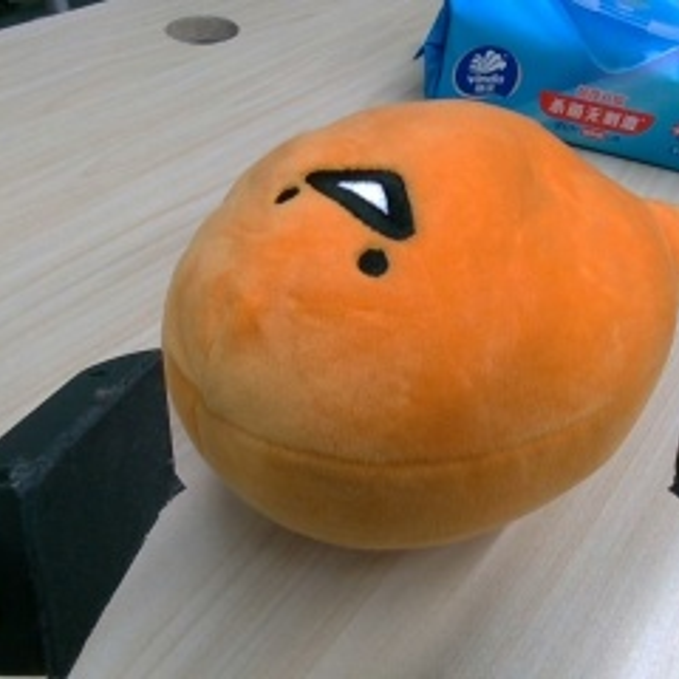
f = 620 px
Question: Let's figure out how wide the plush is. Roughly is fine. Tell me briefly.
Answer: Best guess: 108 millimetres.

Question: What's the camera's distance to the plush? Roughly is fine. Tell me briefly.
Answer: It's 116 millimetres away.

